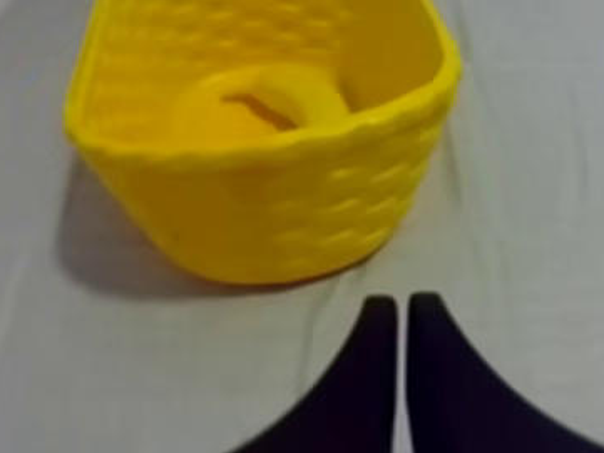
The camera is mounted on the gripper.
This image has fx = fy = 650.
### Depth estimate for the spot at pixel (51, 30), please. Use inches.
24.1 inches

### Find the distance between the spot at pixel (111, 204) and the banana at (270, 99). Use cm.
13.4 centimeters

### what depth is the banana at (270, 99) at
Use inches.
17.9 inches

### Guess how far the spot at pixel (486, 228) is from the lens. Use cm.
37.4 centimeters

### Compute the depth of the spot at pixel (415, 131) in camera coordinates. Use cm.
29.1 centimeters

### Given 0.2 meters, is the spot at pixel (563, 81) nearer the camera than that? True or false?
false

